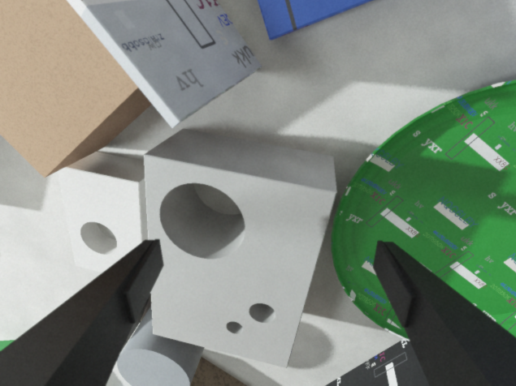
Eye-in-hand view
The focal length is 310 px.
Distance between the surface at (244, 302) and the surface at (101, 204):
110 millimeters
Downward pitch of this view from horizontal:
61°
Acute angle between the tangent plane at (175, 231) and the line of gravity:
0°
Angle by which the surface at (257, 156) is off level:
90°
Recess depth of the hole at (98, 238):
17 millimeters
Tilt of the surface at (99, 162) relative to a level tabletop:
90°
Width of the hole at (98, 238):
27 millimeters
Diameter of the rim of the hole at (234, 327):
11 millimeters
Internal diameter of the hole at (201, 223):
48 millimeters
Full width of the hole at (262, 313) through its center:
16 millimeters
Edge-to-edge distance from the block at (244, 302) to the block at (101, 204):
15 millimeters
